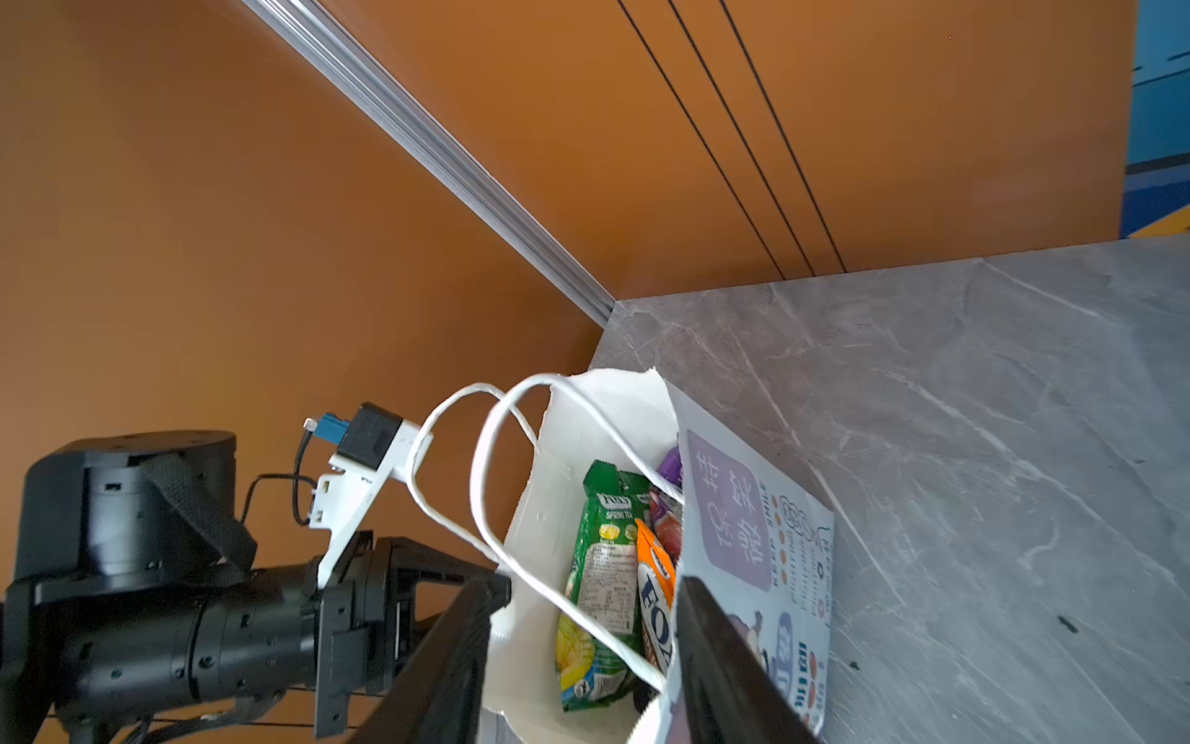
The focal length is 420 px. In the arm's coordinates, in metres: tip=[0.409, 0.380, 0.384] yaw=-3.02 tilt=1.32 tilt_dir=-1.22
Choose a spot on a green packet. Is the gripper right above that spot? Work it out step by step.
Green packet: pixel (597, 677)
Going straight down, the gripper lands at: (924, 724)
Offset right in the picture ≈ -0.156 m
Offset up in the picture ≈ 0.024 m
Picture right, in the arm's axes = (cos(yaw), sin(yaw)) = (cos(-3.02), sin(-3.02)) = (-0.993, -0.121)
Picture up, in the arm's axes = (-sin(yaw), cos(yaw)) = (0.121, -0.993)
Move = offset right × picture right + offset up × picture up = -0.156 × (-0.993, -0.121) + 0.024 × (0.121, -0.993) = (0.158, -0.005) m
Target = tip + move = (0.409, 0.380) + (0.158, -0.005) = (0.567, 0.375) m
Distance to move = √(0.158² + (-0.005)²) = 0.158 m
Lined up (within 0.02 m)? 0.158 ≥ 0.02, so no
